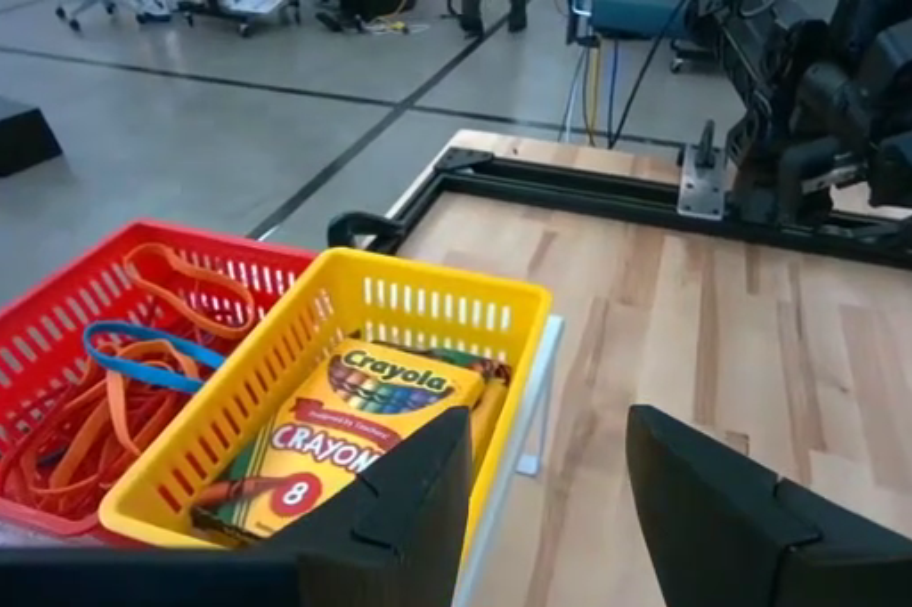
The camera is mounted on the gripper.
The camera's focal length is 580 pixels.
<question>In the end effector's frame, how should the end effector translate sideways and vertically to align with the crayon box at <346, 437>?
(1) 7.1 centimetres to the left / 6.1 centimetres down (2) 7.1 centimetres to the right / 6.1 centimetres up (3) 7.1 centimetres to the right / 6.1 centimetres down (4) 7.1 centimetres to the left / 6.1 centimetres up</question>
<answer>(1) 7.1 centimetres to the left / 6.1 centimetres down</answer>
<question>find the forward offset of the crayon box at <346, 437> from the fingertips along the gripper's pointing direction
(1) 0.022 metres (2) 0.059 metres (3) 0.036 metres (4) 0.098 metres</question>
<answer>(4) 0.098 metres</answer>
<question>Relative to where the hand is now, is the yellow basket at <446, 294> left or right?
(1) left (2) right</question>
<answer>(1) left</answer>
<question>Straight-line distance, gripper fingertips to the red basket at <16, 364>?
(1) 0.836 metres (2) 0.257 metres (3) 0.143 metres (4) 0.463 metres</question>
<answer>(2) 0.257 metres</answer>
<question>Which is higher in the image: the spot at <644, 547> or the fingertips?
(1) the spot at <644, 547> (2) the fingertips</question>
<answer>(2) the fingertips</answer>
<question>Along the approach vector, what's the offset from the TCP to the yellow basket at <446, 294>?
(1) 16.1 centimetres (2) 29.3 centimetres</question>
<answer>(1) 16.1 centimetres</answer>
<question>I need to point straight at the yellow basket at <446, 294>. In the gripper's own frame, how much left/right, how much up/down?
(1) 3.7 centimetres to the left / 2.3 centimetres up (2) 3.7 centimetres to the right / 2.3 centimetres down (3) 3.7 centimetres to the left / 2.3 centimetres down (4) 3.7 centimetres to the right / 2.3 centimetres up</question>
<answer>(3) 3.7 centimetres to the left / 2.3 centimetres down</answer>
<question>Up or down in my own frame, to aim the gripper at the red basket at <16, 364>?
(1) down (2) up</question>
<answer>(1) down</answer>
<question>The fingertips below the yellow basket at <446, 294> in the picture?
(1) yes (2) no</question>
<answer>(1) yes</answer>
